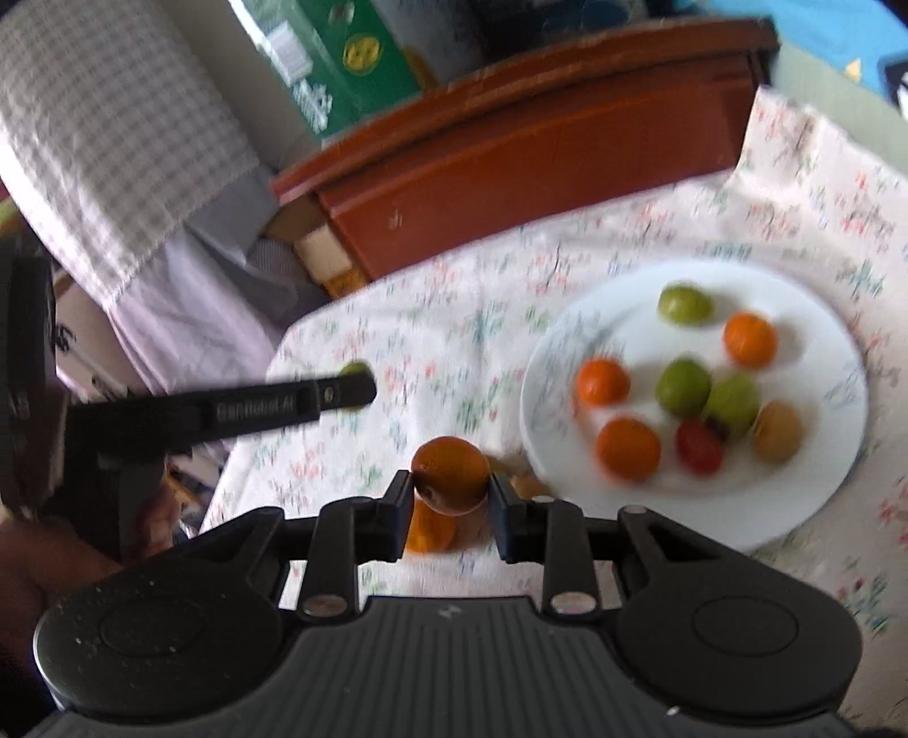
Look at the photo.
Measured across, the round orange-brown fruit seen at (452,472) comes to 2.8 cm.
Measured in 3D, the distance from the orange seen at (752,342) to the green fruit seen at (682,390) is 5.3 cm.
